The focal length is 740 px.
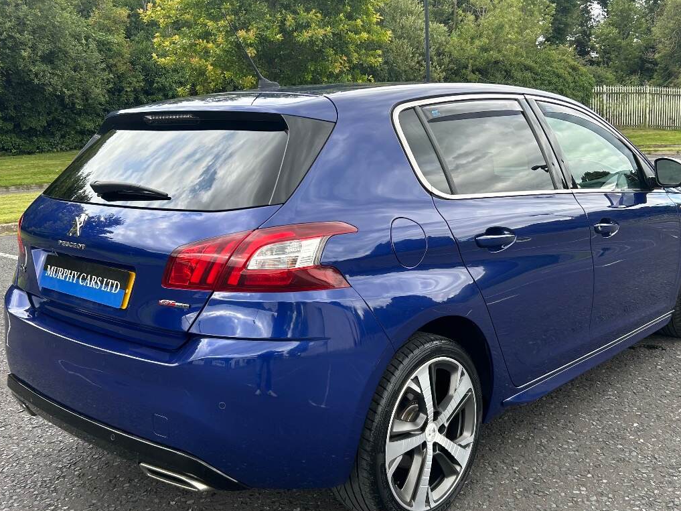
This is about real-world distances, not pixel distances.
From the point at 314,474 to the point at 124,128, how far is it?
1.68 m

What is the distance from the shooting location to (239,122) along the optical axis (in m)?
2.76

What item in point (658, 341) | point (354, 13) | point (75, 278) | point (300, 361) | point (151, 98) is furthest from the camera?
point (151, 98)

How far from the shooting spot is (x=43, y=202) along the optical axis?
3121mm

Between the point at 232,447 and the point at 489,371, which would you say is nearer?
the point at 232,447

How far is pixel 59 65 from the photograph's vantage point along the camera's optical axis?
104 feet

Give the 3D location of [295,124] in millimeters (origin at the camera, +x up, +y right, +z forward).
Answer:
(469, -159, 2650)

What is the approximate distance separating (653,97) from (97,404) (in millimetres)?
40528

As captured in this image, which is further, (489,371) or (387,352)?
(489,371)

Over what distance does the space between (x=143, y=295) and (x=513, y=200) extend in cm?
160

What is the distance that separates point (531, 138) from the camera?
3.49m

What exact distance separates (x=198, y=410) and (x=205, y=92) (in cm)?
2618

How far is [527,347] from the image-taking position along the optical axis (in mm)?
3158

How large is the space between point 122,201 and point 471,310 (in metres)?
1.36

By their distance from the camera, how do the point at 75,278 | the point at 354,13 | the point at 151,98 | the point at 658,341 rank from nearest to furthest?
the point at 75,278 → the point at 658,341 → the point at 354,13 → the point at 151,98

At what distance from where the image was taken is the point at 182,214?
99.5 inches

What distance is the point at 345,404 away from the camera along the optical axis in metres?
2.39

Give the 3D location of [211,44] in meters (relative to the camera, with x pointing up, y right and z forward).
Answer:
(6.50, -3.97, 23.06)

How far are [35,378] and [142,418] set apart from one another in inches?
26.5

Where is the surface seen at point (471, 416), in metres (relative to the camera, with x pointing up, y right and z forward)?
(-0.65, 0.53, 2.94)

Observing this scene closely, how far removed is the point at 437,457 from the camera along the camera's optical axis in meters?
2.83

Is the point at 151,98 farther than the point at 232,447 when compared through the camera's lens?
Yes

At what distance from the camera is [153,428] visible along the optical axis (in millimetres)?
2431
